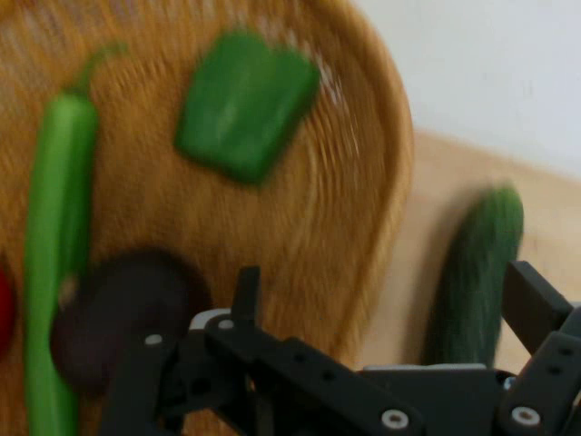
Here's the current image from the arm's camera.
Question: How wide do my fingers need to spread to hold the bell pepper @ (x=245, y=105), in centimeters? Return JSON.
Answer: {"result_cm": 6.3}

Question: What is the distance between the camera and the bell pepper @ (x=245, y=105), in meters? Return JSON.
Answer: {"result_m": 0.288}

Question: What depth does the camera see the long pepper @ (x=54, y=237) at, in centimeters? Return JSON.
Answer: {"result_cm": 30.7}

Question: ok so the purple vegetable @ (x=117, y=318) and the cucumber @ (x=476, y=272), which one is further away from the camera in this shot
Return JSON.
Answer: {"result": "cucumber"}

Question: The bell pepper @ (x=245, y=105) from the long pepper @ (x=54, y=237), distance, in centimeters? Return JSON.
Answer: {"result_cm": 13.0}

